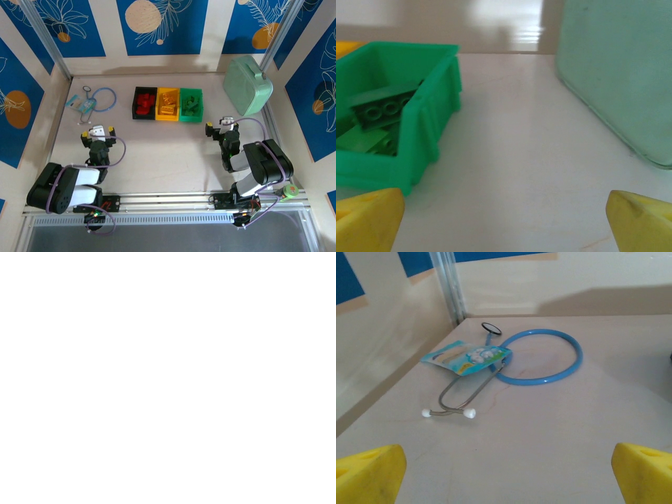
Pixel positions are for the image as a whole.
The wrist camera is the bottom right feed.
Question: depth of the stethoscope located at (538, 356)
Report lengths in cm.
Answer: 35 cm

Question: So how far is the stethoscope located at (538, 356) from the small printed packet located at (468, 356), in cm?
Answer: 12 cm

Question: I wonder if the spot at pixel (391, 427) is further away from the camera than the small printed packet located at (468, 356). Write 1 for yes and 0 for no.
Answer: 0

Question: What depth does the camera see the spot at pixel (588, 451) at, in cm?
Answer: 20 cm

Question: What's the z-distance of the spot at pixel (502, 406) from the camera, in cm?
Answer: 27 cm

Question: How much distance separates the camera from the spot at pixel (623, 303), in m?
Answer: 0.45 m

